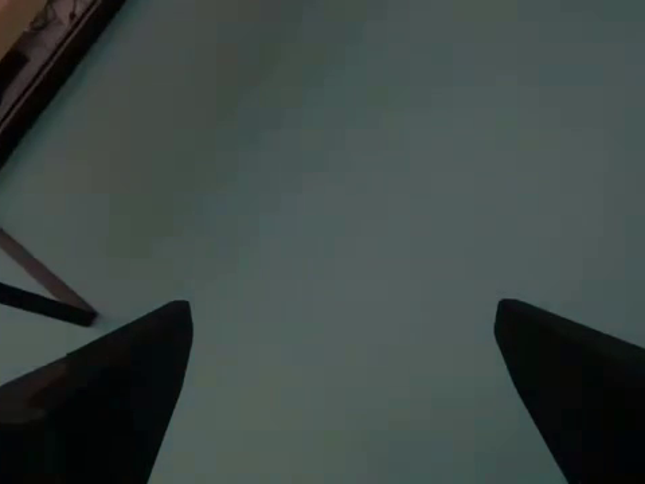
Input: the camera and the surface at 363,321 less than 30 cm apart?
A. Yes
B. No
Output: A. Yes
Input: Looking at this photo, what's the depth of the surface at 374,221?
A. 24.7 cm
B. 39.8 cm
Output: A. 24.7 cm
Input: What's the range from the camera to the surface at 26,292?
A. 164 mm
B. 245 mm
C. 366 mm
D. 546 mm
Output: B. 245 mm
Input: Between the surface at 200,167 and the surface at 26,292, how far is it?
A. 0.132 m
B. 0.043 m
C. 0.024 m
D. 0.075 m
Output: A. 0.132 m
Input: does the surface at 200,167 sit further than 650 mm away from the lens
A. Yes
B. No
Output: B. No
